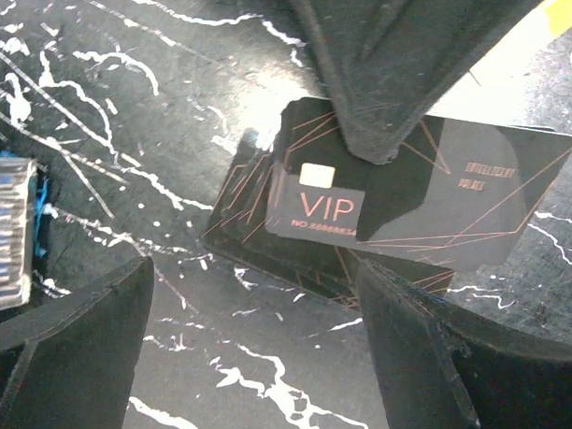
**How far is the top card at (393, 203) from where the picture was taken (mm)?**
Approximately 160 mm.

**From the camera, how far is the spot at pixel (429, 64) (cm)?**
Approximately 10.5 cm.

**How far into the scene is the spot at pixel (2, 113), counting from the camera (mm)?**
Approximately 173 mm.

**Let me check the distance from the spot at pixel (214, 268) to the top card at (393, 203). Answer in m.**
Approximately 0.082 m.

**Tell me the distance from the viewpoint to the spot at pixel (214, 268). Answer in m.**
Approximately 0.180 m.

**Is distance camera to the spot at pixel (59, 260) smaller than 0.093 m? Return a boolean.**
False

